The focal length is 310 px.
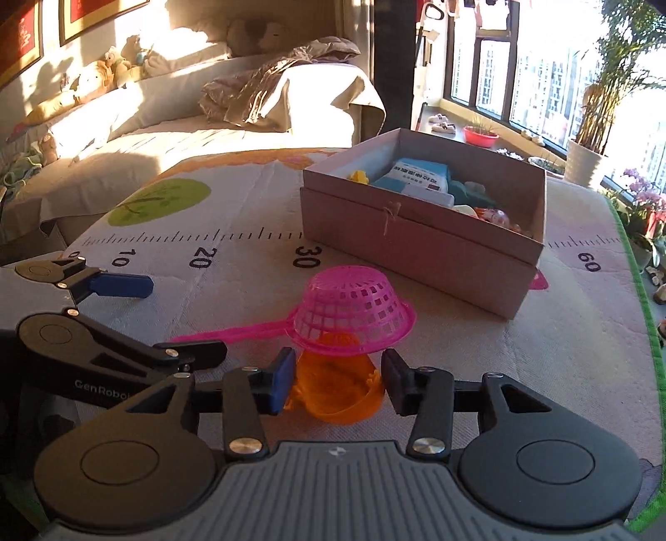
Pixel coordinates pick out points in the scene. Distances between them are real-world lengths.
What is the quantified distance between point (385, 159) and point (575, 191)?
12.22 inches

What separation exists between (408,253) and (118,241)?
1.063ft

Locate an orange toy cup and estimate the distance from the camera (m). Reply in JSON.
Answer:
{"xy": [339, 391], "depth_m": 0.131}

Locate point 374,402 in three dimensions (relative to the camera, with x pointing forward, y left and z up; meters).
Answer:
(0.127, -0.016, -0.052)

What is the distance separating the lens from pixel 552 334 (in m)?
0.20

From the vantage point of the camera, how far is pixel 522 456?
4.6 cm

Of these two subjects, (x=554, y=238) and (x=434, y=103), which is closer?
(x=554, y=238)

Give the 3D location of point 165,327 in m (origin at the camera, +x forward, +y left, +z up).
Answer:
(0.208, 0.131, -0.035)

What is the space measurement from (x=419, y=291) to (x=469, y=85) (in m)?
3.88

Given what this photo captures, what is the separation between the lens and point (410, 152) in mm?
366

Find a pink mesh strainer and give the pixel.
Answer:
(354, 310)

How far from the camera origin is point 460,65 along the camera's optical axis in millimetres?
2933

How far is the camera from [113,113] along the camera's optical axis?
117.0 centimetres

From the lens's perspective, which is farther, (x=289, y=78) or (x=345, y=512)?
(x=289, y=78)

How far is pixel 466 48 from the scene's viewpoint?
2.68 metres

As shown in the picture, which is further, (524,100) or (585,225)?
(524,100)

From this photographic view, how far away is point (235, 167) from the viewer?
1.442 feet

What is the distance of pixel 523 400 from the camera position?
7.2 centimetres

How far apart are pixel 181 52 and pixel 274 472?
1761 millimetres

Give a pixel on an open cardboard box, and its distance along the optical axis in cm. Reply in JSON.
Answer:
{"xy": [424, 232], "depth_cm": 21.2}
